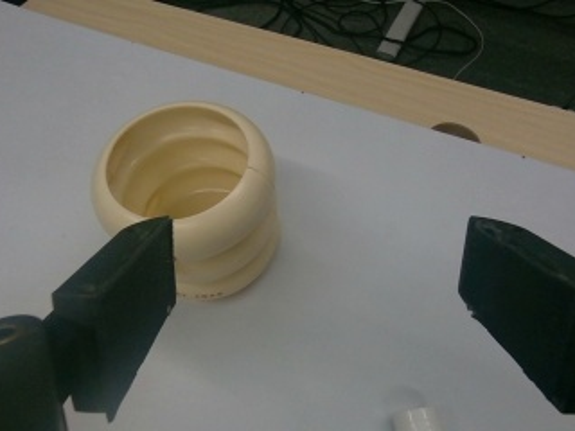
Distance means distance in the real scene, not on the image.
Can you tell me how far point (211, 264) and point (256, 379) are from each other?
84 mm

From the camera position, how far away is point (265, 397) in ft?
0.778

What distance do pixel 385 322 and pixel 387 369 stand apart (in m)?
0.029

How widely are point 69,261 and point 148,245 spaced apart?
250mm

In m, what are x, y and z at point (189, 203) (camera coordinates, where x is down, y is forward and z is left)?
(-0.008, 0.279, 0.070)

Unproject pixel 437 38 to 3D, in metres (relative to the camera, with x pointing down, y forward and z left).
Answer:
(-0.635, 1.401, -0.538)

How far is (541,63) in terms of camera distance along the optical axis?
1.333 meters

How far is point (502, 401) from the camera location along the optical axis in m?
0.233

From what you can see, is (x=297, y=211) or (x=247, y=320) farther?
(x=297, y=211)

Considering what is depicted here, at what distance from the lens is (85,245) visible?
0.959 ft

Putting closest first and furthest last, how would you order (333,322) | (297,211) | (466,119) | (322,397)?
(322,397) → (333,322) → (297,211) → (466,119)

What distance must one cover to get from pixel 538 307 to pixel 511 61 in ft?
5.100

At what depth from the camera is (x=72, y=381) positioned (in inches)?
2.48

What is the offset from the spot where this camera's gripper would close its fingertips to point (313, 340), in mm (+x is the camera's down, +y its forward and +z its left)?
(75, 142, -10)

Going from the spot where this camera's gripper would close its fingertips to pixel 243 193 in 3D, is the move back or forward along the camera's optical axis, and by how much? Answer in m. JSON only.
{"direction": "forward", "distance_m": 0.083}

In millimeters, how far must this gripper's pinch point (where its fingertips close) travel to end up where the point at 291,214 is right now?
190

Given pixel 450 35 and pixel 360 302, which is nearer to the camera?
pixel 360 302

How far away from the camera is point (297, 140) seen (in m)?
0.339

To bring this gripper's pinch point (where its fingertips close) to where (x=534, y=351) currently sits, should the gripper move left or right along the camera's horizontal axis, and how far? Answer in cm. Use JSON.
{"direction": "right", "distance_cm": 3.9}

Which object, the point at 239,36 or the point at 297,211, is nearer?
the point at 297,211

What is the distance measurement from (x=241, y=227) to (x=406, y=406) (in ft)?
0.484

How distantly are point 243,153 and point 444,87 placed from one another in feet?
0.847

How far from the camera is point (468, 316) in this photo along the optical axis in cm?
25.9

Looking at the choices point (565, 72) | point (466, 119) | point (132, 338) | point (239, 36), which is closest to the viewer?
point (132, 338)

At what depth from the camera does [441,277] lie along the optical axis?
274 mm

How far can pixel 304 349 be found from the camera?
0.251m

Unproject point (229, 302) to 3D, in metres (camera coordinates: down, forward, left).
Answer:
(0.060, 0.268, 0.040)
